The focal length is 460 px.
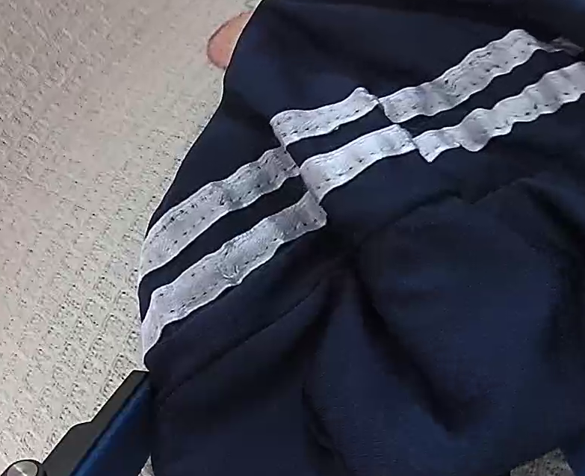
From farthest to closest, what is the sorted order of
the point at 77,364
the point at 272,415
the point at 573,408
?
1. the point at 77,364
2. the point at 272,415
3. the point at 573,408

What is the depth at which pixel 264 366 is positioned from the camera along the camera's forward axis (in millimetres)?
98

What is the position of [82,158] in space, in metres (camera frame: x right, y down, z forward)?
(-0.079, -0.029, 0.157)

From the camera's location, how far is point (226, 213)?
0.121 m

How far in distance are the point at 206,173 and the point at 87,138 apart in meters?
0.066

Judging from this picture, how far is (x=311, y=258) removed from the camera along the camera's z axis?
0.109 m

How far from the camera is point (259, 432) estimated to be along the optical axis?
98 millimetres

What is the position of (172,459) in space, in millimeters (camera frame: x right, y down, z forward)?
(-30, 53, 100)

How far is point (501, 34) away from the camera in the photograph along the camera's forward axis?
11.8 cm

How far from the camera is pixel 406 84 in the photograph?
0.120 m

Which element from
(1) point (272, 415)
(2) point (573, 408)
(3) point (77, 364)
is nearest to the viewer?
(2) point (573, 408)

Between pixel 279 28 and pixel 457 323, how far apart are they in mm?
105

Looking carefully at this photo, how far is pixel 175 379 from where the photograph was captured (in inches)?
4.09

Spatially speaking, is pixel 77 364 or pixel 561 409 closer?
pixel 561 409

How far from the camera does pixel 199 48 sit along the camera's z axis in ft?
0.561

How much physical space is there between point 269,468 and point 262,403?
0.015 m

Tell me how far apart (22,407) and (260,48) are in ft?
0.461

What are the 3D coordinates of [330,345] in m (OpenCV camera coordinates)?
(0.008, 0.022, 0.094)

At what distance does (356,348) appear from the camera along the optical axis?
0.302 feet

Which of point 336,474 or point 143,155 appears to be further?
point 143,155

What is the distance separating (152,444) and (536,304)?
9.4cm

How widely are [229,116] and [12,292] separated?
0.101 metres
